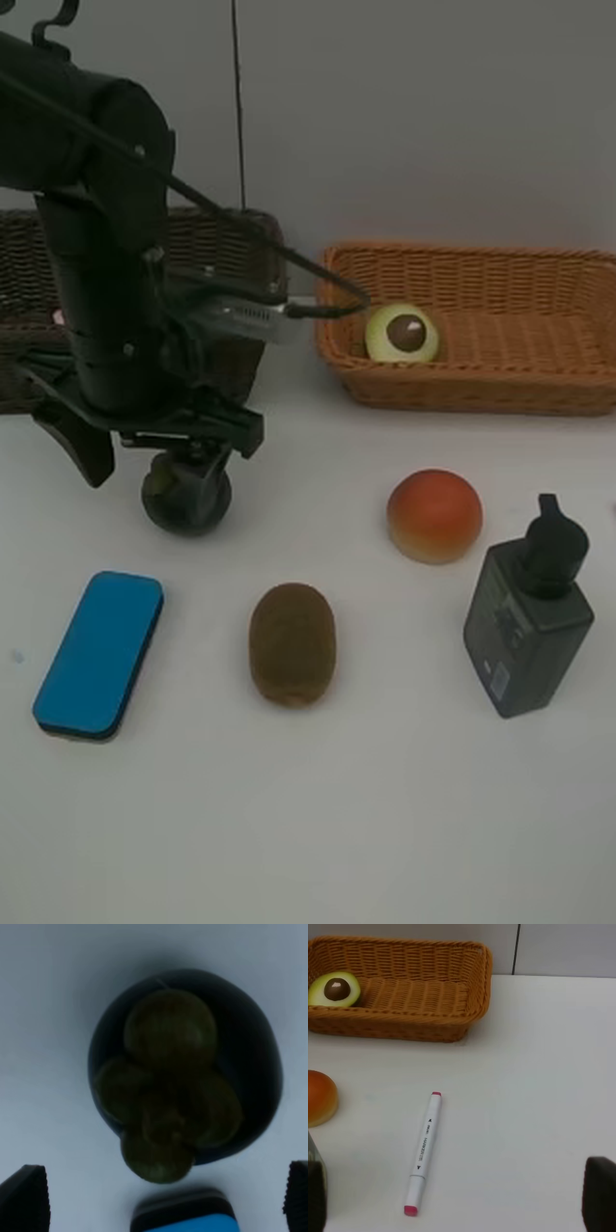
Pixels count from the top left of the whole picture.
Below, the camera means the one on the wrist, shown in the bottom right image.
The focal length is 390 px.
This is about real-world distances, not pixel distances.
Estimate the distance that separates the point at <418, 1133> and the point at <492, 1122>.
About 8.9 centimeters

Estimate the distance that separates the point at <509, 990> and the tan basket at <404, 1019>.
About 22.5 centimeters

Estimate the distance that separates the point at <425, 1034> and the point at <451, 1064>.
About 5.7 centimeters

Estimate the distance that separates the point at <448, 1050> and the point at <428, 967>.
About 17.5 centimeters

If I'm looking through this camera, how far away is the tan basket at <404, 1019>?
About 49.1 centimeters

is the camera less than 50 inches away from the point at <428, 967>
Yep

